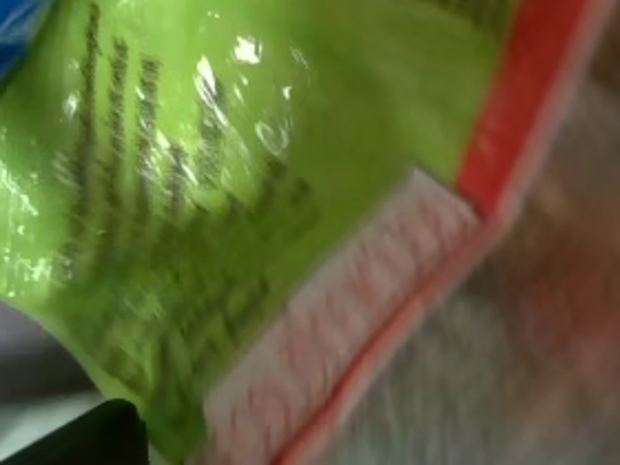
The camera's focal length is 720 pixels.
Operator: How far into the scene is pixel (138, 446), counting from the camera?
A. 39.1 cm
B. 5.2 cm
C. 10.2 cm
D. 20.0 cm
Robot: C
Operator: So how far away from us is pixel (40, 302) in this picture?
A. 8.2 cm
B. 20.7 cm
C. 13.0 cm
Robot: C
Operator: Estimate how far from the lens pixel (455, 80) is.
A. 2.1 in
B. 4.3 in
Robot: B
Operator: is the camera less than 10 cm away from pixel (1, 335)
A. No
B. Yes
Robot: A
